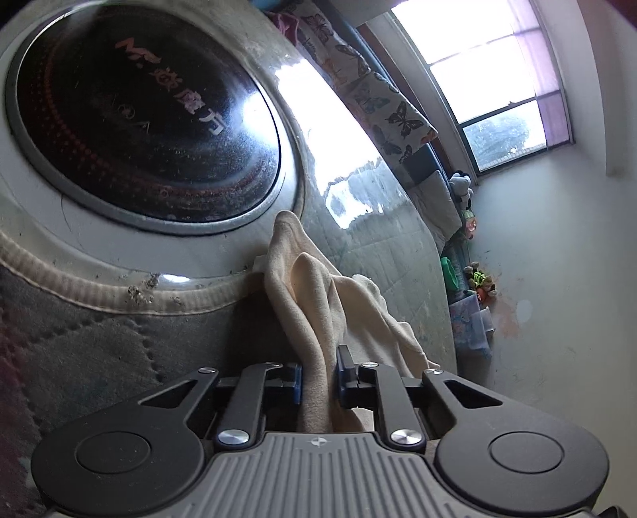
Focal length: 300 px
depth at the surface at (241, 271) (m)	0.17
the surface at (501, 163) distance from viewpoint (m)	2.67
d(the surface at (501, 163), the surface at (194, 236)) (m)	3.53
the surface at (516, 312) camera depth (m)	1.96
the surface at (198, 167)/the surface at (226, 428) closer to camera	surface at (226, 428)
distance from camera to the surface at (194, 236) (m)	0.15
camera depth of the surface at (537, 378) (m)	1.61
